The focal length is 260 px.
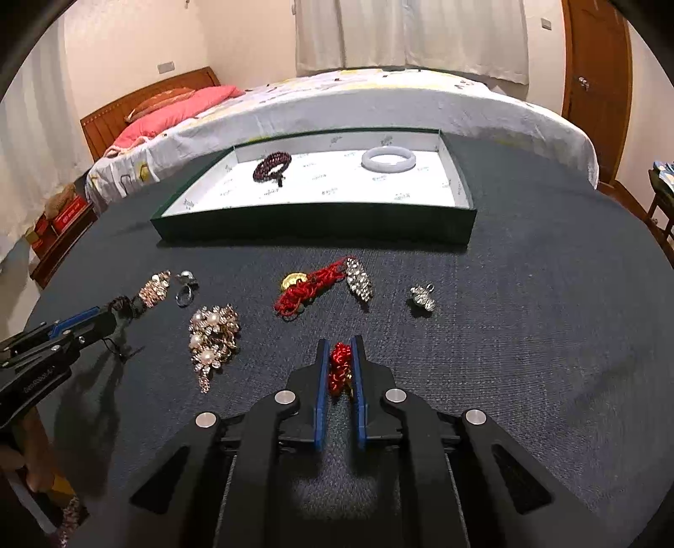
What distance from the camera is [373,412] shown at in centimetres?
7.3

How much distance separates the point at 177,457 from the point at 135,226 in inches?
15.99

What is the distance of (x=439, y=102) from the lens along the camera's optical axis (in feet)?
1.316

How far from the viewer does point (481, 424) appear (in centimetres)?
6.1

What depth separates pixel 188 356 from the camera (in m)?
0.151

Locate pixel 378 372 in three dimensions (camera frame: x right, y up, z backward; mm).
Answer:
(14, -33, -91)

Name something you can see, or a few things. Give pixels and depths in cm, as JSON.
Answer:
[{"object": "red knotted charm", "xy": [341, 368], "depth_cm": 12.4}, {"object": "green tray", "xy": [316, 226], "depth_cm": 20.0}]

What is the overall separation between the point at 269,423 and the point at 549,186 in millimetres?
393

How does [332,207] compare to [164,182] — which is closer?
[332,207]

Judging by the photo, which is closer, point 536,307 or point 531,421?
point 531,421

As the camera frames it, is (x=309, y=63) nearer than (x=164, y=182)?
No

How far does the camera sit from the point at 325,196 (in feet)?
0.839

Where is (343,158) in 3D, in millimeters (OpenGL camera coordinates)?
(4, 167, -319)

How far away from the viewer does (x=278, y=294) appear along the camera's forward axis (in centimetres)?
17.8

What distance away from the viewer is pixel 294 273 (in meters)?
0.180

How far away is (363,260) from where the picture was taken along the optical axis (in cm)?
18.9

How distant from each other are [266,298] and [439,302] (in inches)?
4.60

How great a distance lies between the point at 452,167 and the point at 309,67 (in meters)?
1.877
